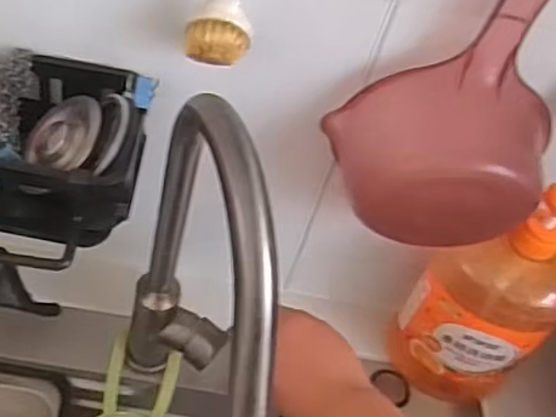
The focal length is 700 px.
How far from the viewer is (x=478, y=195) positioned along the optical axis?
522 mm

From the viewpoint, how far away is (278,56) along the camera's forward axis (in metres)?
0.586

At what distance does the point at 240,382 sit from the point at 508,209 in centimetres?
25.9

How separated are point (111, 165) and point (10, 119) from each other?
0.100 metres

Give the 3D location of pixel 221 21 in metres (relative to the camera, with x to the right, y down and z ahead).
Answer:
(-0.038, -0.127, 0.465)

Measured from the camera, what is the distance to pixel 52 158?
0.506 metres

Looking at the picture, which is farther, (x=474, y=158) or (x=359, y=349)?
(x=359, y=349)

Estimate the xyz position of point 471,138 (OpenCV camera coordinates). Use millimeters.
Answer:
(135, -51, 516)

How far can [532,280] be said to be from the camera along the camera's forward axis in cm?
61.8

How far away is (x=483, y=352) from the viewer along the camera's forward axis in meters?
0.669

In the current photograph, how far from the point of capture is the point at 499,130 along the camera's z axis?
51.7 centimetres

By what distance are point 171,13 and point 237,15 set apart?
0.065 metres

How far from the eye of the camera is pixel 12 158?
0.505m

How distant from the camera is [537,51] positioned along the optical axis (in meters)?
0.526

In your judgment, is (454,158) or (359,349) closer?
(454,158)

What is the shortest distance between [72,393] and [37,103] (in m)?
0.292

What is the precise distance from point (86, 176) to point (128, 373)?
0.278m

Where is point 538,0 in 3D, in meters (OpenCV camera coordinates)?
(0.164, -0.134, 0.464)

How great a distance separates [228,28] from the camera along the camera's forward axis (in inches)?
18.43

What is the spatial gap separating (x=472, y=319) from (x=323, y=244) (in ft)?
0.541

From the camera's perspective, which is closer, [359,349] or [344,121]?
[344,121]
